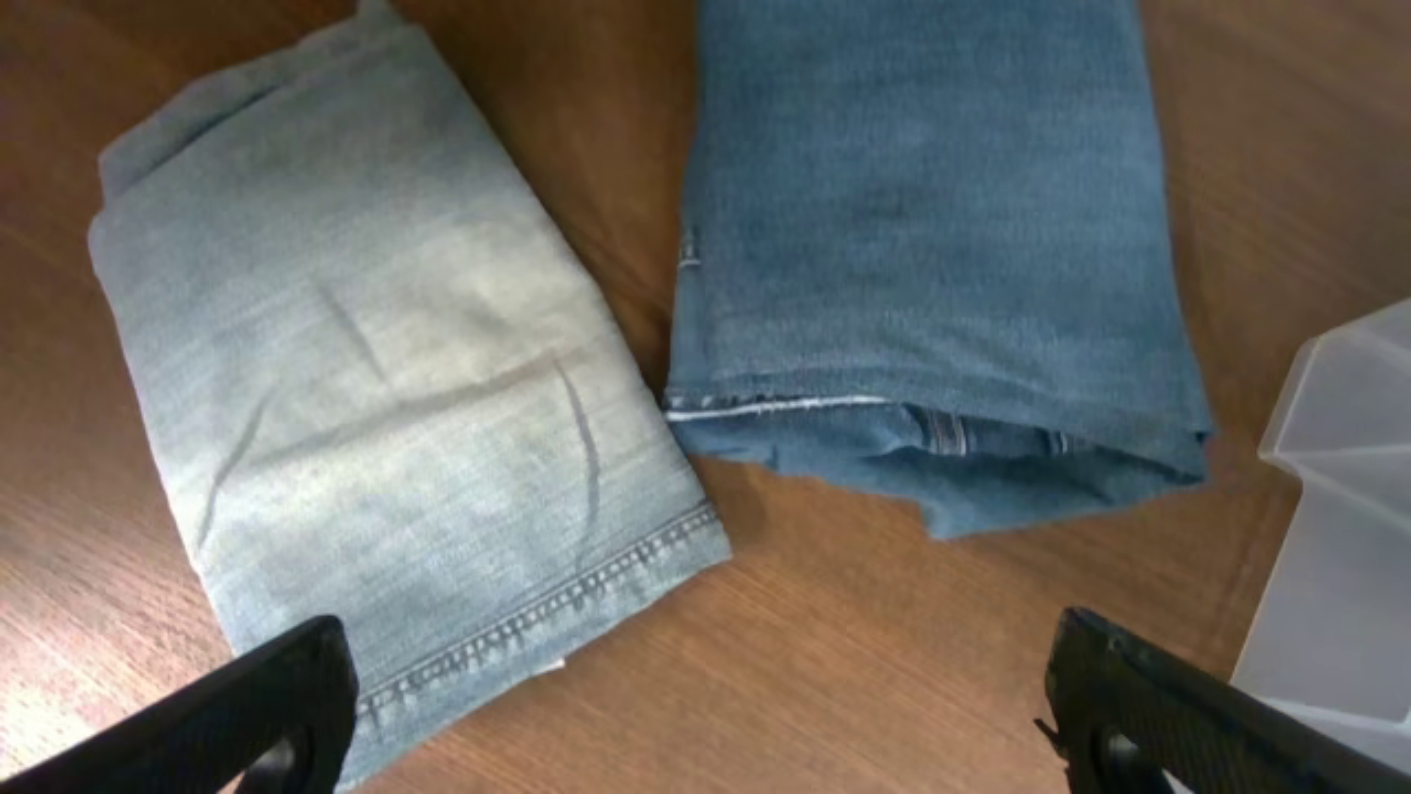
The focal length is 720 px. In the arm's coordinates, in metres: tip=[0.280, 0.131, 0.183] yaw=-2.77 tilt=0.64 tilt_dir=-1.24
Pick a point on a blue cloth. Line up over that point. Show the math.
Blue cloth: pixel (933, 351)
Spot straight below the gripper: (691, 578)
Offset right in the image ≈ 0.080 m
Offset up in the image ≈ 0.075 m
Image right, in the arm's axes = (cos(yaw), sin(yaw)) = (cos(-2.77), sin(-2.77)) = (-0.932, -0.363)
Image up, in the arm's axes = (-sin(yaw), cos(yaw)) = (0.363, -0.932)
Move = offset right * image right + offset up * image up = 0.080 * (-0.932, -0.363) + 0.075 * (0.363, -0.932) = (-0.047, -0.099) m
Target = tip + move = (0.280, 0.131) + (-0.047, -0.099) = (0.233, 0.032) m
Length of the move = sqrt((-0.047)^2 + (-0.099)^2) = 0.110 m
Lined up before the move (within 0.02 m)? 0.110 >= 0.02, so no
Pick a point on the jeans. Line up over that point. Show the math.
Jeans: pixel (428, 481)
Spot straight below the gripper: (691, 578)
Offset right in the image ≈ -0.091 m
Offset up in the image ≈ 0.032 m
Image right, in the arm's axes = (cos(yaw), sin(yaw)) = (cos(-2.77), sin(-2.77)) = (-0.932, -0.363)
Image up, in the arm's axes = (-sin(yaw), cos(yaw)) = (0.363, -0.932)
Move = offset right * image right + offset up * image up = -0.091 * (-0.932, -0.363) + 0.032 * (0.363, -0.932) = (0.096, 0.003) m
Target = tip + move = (0.280, 0.131) + (0.096, 0.003) = (0.376, 0.134) m
Length of the move = sqrt(0.096^2 + 0.003^2) = 0.096 m
Lined up before the move (within 0.02 m)? 0.096 >= 0.02, so no
